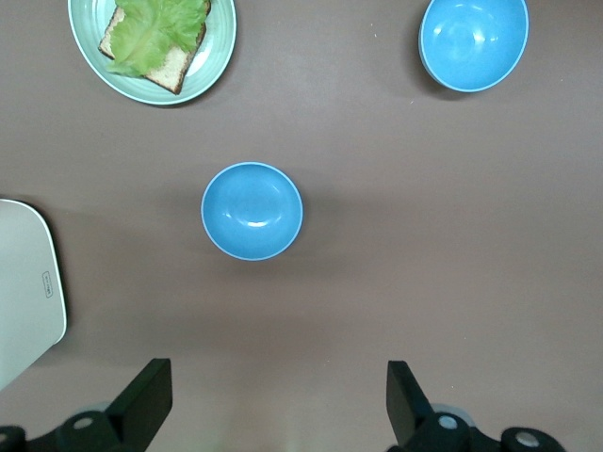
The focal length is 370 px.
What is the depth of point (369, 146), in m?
0.522
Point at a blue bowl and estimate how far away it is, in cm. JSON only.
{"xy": [252, 209], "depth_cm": 53.0}
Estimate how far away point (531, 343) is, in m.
0.624
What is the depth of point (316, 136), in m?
0.515
